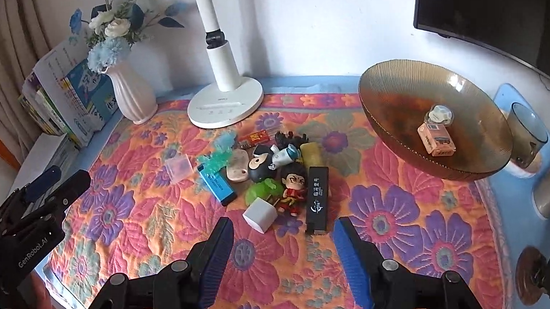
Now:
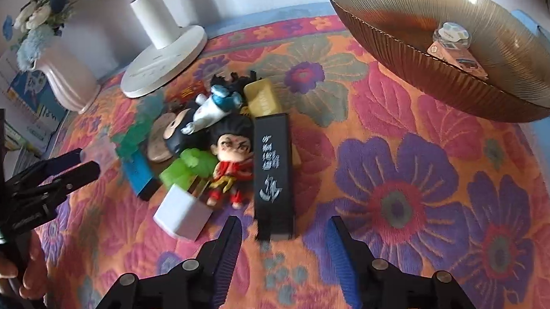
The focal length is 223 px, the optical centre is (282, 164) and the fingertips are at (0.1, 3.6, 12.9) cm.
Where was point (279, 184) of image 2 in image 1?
[321, 205]
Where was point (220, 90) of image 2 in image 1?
[292, 147]
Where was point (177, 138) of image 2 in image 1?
[259, 170]
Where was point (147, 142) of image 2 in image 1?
[226, 167]
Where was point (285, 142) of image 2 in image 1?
[326, 183]
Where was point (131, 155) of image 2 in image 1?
[214, 173]
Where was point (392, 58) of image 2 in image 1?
[389, 142]
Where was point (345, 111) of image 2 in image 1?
[358, 168]
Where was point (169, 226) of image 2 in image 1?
[255, 221]
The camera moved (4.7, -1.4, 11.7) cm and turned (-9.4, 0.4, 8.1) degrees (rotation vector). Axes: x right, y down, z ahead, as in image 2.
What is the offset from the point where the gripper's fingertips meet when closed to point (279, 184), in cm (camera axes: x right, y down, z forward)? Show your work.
Same point in image 1: (321, 205)
Lens distortion: small
Corrected for the turn = (321, 205) rotated by (9.4, -0.4, -8.1) degrees = (322, 162)
Parallax in x = 322 − 279 = 43 px
Pixels from centre = 322 − 282 = 40 px
Depth = (focal length × move right − pixels from centre × move ahead) / parallax = (223 × 4.7 − 40 × 11.7) / 43 = (1048.1 − 468) / 43 = 580.1 / 43 = 13.5 cm
Right of the camera = (x − centre x) × depth / focal length = (279 − 282) × 13.5 / 223 = -0.2 cm
Down from the camera = (y − centre y) × depth / focal length = (184 − 164) × 13.5 / 223 = 1.2 cm
From the fingertips = (right, down, depth) − fingertips = (-0.2, 1.2, 13.5) − (0.1, 3.6, 12.9) = (-0.3, -2.4, 0.6) cm
Is that point where the fingertips would close? no
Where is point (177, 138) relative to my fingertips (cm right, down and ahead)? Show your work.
Same point in image 1: (259, 170)
Lens distortion: too large to triangulate
Depth by eye ≈ 14.9 cm
Right of the camera ≈ -7.6 cm
Down from the camera ≈ -1.9 cm
From the fingertips = (right, down, depth) − fingertips = (-7.6, -1.9, 14.9) − (0.1, 3.6, 12.9) = (-7.7, -5.5, 2.0) cm
Is that point where the fingertips would close? no
